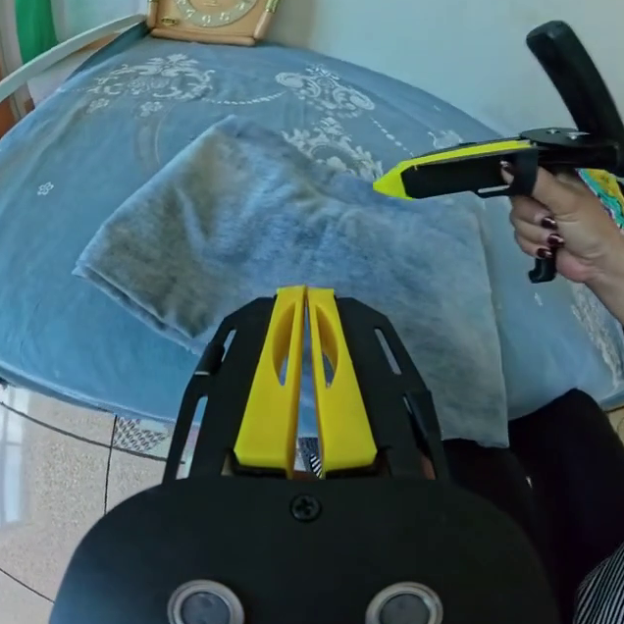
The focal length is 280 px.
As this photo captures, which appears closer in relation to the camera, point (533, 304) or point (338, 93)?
point (533, 304)

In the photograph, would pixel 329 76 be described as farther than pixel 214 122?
Yes

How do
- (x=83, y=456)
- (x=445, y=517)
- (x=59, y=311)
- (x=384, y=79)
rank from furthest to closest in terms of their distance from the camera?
(x=384, y=79) → (x=83, y=456) → (x=59, y=311) → (x=445, y=517)

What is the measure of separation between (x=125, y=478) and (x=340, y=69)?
5.231 ft

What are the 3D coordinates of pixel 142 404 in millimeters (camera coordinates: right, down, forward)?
(-177, 99, 249)

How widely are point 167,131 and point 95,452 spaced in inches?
37.71

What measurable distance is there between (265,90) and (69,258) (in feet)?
1.99

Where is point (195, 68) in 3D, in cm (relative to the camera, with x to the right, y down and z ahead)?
(-32.5, -68.1, 54.2)

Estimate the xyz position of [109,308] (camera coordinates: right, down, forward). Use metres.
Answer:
(-0.219, -0.002, 0.250)

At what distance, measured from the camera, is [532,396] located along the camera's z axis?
0.34 m

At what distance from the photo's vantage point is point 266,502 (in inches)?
1.95

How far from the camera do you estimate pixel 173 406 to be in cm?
25.6

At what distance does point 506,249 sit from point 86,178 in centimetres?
80.2

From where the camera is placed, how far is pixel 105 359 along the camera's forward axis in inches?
9.21

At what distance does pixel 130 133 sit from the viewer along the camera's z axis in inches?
14.73

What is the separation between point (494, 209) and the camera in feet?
2.01

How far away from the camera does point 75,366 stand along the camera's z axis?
0.732 feet

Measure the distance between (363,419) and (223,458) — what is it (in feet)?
0.13

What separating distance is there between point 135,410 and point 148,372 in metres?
0.05

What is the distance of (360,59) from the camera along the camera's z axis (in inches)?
32.49

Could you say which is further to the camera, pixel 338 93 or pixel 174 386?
pixel 338 93

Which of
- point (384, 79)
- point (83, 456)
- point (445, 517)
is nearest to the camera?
point (445, 517)

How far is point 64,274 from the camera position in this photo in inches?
9.64
